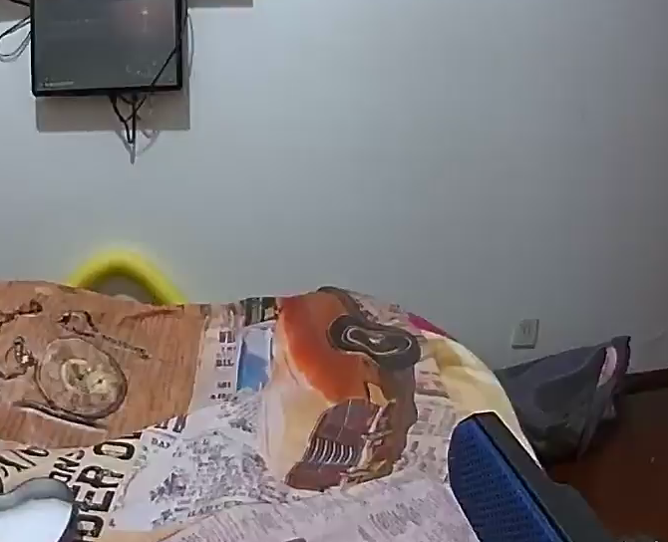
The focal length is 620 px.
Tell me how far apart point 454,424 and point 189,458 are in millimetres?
319

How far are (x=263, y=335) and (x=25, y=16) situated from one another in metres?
1.12

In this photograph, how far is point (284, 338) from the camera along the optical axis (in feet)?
3.16

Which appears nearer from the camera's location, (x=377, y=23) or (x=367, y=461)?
(x=367, y=461)

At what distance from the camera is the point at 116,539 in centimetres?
45.2

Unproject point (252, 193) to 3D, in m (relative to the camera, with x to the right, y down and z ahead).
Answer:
(-0.214, -0.205, 1.622)

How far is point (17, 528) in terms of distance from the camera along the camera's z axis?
0.42 meters

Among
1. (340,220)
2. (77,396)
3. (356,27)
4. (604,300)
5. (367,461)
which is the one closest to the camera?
(367,461)

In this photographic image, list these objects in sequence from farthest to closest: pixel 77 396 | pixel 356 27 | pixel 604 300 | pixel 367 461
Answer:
pixel 604 300 → pixel 356 27 → pixel 77 396 → pixel 367 461

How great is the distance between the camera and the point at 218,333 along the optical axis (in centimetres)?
100.7

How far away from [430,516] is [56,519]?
31.5 cm

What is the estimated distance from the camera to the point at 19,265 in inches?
61.38

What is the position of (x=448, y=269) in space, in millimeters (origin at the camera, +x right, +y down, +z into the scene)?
(334, -3, 1776)

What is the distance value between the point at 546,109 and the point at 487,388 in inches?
44.76

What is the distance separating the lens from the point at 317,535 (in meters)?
0.46

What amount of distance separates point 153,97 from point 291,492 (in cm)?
125.2

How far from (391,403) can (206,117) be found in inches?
40.81

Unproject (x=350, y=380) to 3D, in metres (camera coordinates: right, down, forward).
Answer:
(0.025, 0.147, 0.830)

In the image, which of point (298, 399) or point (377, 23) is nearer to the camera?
point (298, 399)

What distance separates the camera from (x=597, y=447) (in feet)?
5.67

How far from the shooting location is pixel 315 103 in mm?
1587

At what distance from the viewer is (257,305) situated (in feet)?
3.46

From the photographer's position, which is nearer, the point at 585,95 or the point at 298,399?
the point at 298,399
